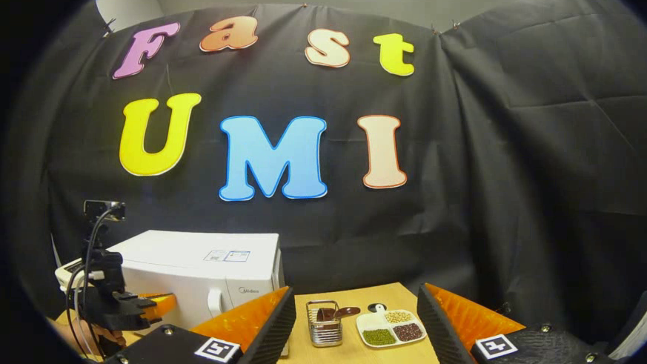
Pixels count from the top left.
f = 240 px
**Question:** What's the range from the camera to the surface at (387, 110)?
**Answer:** 84.1 centimetres

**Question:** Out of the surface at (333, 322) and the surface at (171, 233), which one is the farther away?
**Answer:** the surface at (171, 233)

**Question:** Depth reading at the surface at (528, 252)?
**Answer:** 53.9 centimetres

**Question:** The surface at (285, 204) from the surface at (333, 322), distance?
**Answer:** 44.2 centimetres

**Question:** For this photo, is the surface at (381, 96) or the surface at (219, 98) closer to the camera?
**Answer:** the surface at (219, 98)

